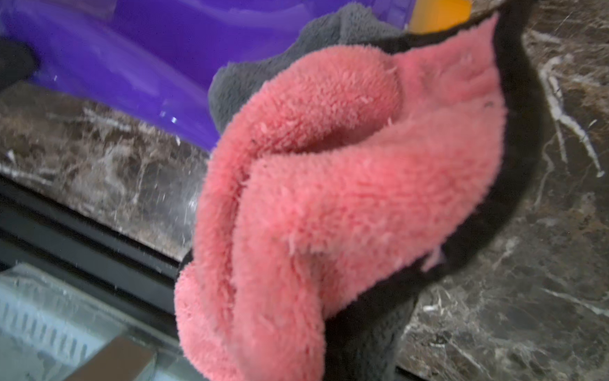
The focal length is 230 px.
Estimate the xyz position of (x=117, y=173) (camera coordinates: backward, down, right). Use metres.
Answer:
(-0.205, -0.014, -0.166)

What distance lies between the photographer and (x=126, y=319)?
21.2 cm

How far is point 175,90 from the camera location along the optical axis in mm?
152

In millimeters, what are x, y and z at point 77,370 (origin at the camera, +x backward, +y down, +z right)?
(-171, 123, -166)

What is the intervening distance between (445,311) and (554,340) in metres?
0.081

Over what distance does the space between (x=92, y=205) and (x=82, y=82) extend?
10.3cm

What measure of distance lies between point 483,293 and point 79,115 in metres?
0.366

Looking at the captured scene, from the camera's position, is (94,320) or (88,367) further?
(94,320)

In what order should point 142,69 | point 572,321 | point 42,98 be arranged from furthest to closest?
point 42,98 → point 572,321 → point 142,69

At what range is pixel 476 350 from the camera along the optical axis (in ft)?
0.608

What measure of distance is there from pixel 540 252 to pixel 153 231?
0.313 m

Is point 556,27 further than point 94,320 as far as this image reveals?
No

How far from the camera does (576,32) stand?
0.525ft

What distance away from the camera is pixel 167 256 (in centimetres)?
20.7

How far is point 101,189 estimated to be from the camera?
0.209 meters

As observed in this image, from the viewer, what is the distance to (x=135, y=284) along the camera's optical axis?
21.1 cm

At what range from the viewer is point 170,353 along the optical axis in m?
0.209
